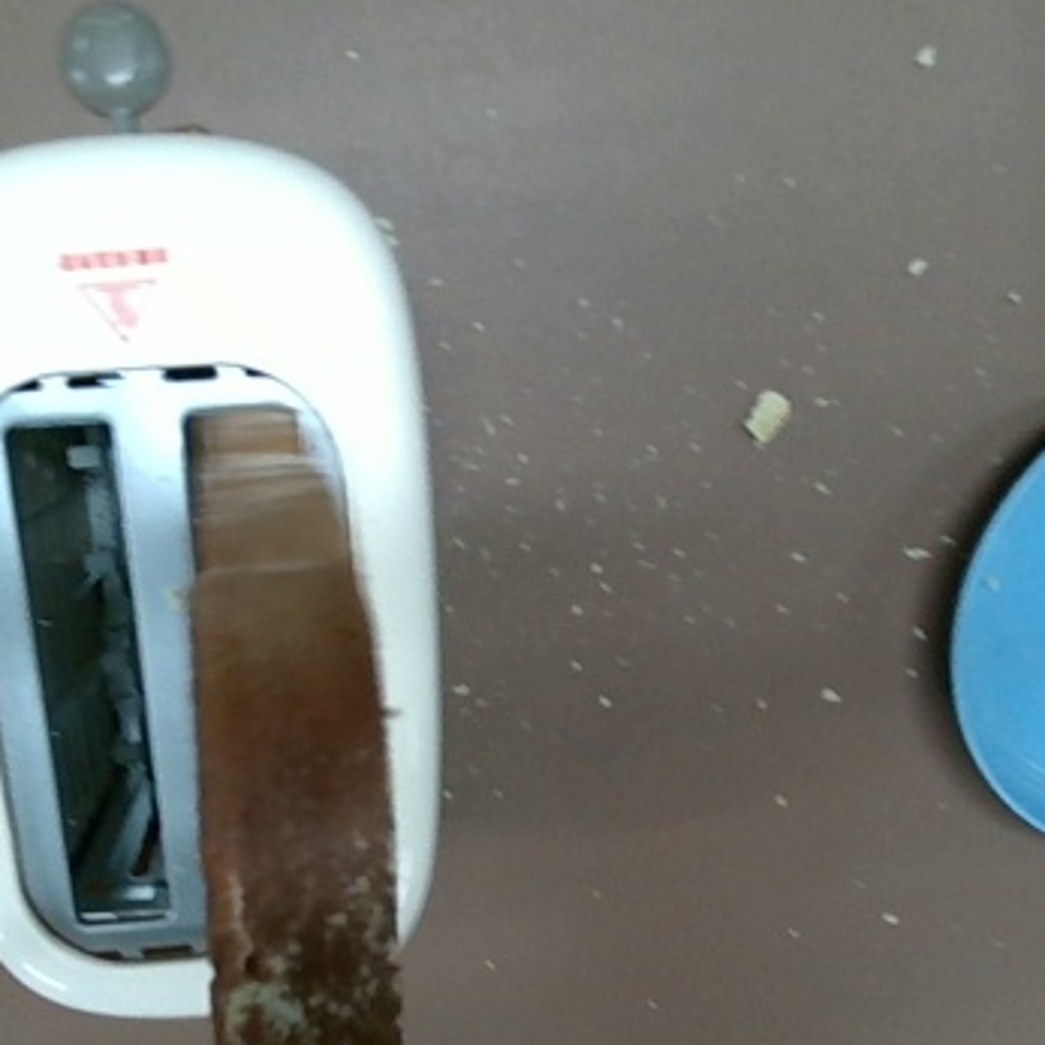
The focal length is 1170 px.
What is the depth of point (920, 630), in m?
0.467
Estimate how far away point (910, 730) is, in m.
0.480
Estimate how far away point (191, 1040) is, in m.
0.499
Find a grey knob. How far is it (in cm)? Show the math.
Location: (115, 43)
Endpoints: (66, 27), (164, 92)
Apparent size = sqrt((164 - 66)^2 + (92 - 27)^2) = 118 px
Actual size: about 2.6 cm
Depth = focal length * actual size / apparent size = 1170 * 2.6 / 118 = 25.8 cm
